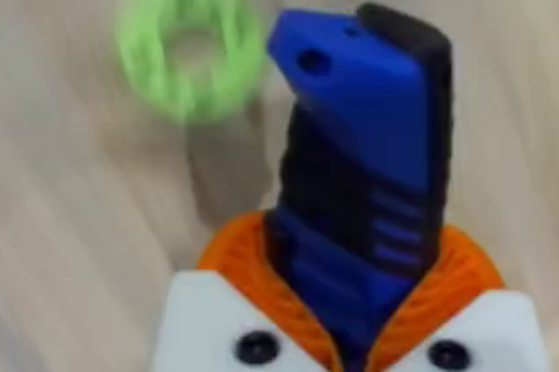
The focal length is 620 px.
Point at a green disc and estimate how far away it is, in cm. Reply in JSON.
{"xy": [192, 4], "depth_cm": 36.8}
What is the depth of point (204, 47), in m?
0.388
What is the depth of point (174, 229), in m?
0.396
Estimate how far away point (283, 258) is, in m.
0.171
